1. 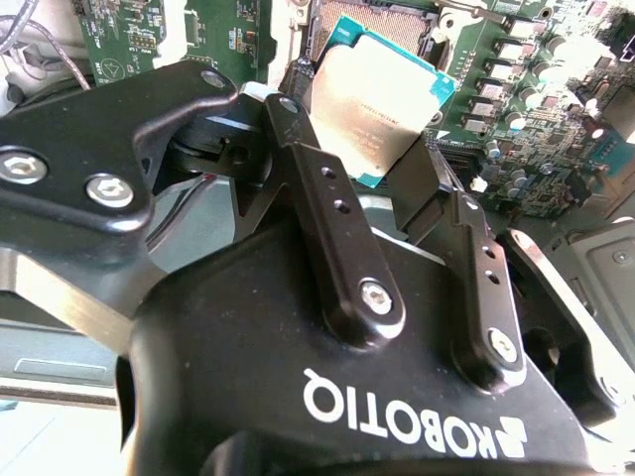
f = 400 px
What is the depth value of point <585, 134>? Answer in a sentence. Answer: The distance from the camera to point <585, 134> comes out to 22.7 cm.
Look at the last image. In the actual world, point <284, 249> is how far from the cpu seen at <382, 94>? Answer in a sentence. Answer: distance from point <284, 249> to the cpu seen at <382, 94> is roughly 7.8 cm
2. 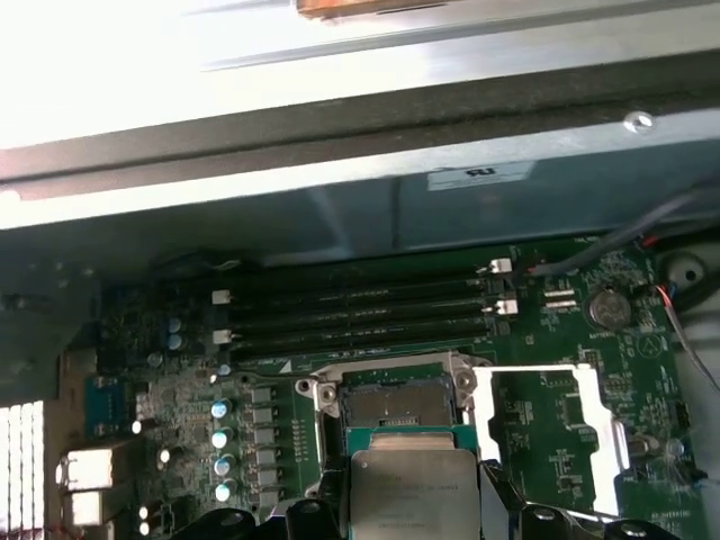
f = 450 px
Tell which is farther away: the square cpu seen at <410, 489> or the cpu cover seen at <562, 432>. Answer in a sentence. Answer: Comparing how far the square cpu seen at <410, 489> and the cpu cover seen at <562, 432> are from the camera, the farther is the cpu cover.
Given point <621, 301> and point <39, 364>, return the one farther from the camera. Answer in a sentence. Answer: Checking point <621, 301> against point <39, 364>, the farther from the camera turns out to be point <621, 301>.
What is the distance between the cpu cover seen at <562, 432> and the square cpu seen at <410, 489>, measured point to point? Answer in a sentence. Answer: The segment joining the cpu cover seen at <562, 432> and the square cpu seen at <410, 489> has a length of 11.2 cm.
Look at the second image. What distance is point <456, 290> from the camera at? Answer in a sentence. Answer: The estimated depth of point <456, 290> from the camera is 23.3 cm.
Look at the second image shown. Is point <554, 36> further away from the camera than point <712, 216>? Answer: Yes
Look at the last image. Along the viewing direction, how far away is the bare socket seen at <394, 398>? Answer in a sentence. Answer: The z-distance from the camera to the bare socket seen at <394, 398> is 22.9 cm.
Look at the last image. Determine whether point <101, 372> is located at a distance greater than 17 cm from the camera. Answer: Yes
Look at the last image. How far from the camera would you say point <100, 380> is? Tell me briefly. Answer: The z-distance from the camera to point <100, 380> is 24.0 cm.
